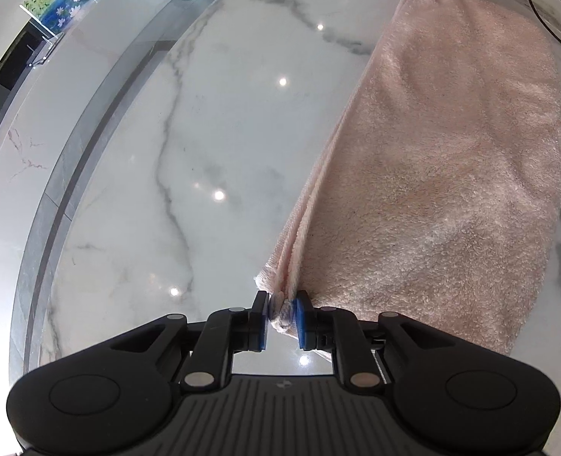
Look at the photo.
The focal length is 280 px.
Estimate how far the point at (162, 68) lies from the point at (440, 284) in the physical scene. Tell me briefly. ~33.7 centimetres
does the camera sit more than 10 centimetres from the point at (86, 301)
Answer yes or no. Yes
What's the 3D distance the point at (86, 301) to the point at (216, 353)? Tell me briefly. Around 23.7 centimetres.
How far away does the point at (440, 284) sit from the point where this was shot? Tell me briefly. Somewhere near 14.0 centimetres.
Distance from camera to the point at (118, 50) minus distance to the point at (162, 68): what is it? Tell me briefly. 64.9 centimetres, approximately.
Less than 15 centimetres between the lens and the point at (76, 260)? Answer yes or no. No
